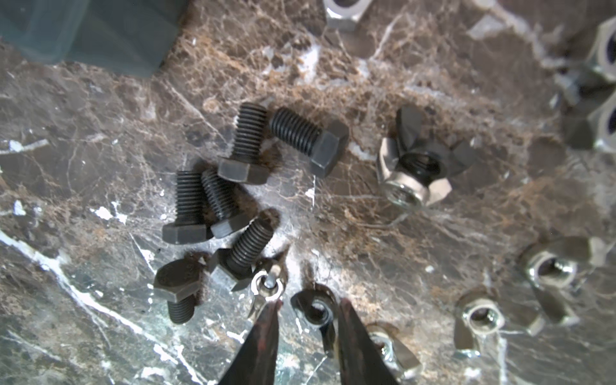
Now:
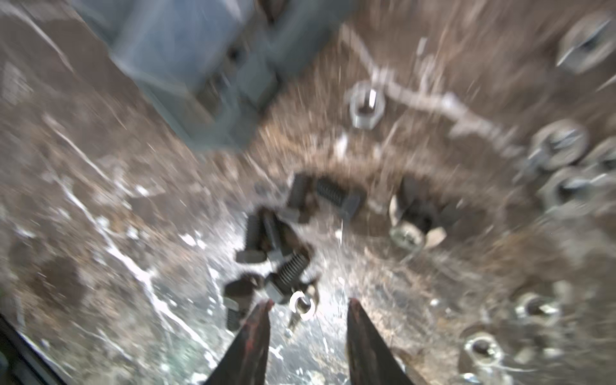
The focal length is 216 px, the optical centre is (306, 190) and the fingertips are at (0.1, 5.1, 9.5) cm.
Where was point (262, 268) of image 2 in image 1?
[210, 243]
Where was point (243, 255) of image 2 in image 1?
[173, 232]
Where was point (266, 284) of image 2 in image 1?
[214, 267]
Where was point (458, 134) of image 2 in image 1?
[485, 32]
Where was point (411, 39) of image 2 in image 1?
out of view
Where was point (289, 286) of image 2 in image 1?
[248, 265]
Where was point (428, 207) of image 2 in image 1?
[435, 148]
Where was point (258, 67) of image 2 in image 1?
out of view
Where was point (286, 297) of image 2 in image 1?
[242, 281]
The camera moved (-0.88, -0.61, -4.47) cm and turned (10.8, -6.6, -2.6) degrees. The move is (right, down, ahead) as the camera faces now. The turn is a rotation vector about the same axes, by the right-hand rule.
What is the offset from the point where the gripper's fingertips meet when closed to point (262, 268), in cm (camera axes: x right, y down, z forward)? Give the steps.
Match in image 1: (210, 243)
Lens distortion: small
Corrected for the turn = (210, 243) rotated by (-10.8, 6.6, 2.6) degrees = (230, 281)
Disparity in x = 230 - 262 = -32 px
Pixels from centre = 230 - 306 = -76 px
Depth = (focal length · move right - pixels from centre · move ahead) / disparity = (216 · (-0.88) - (-76) · (-4.47)) / (-32) = (-190.08 - 339.72) / (-32) = -529.8 / (-32) = 16.6 cm
Right of the camera ≈ -3.4 cm
Down from the camera ≈ 5.6 cm
From the fingertips = (right, down, depth) - fingertips = (-3.4, 5.6, 16.6) - (0.1, 5.1, 9.5) = (-3.5, 0.5, 7.1) cm
Between the fingers? no
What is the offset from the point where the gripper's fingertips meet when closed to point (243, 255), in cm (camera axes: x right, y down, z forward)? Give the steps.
Match in image 1: (173, 232)
Lens distortion: small
Corrected for the turn = (173, 232) rotated by (-10.8, 6.6, 2.6) degrees = (197, 267)
Disparity in x = 197 - 243 = -46 px
Pixels from centre = 197 - 306 = -109 px
Depth = (focal length · move right - pixels from centre · move ahead) / disparity = (216 · (-0.88) - (-109) · (-4.47)) / (-46) = (-190.08 - 487.23) / (-46) = -677.31 / (-46) = 14.7 cm
Right of the camera ≈ -4.3 cm
Down from the camera ≈ 4.1 cm
From the fingertips = (right, down, depth) - fingertips = (-4.3, 4.1, 14.7) - (0.1, 5.1, 9.5) = (-4.4, -1.0, 5.2) cm
Between the fingers? no
